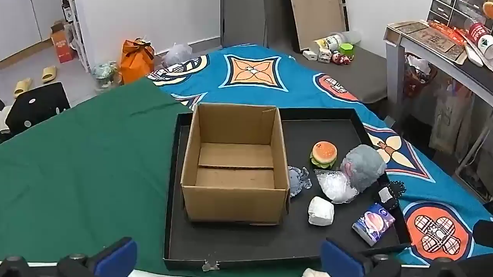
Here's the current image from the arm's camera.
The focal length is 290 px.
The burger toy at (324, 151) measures 0.050 metres across.
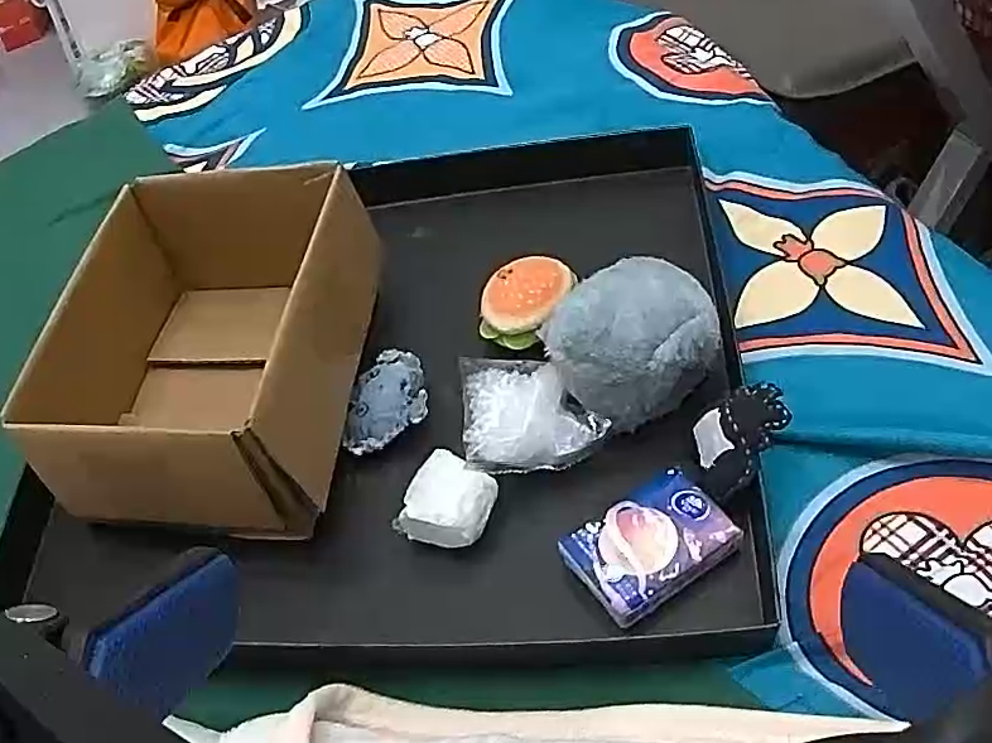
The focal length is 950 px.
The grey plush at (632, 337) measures 0.075 metres across.
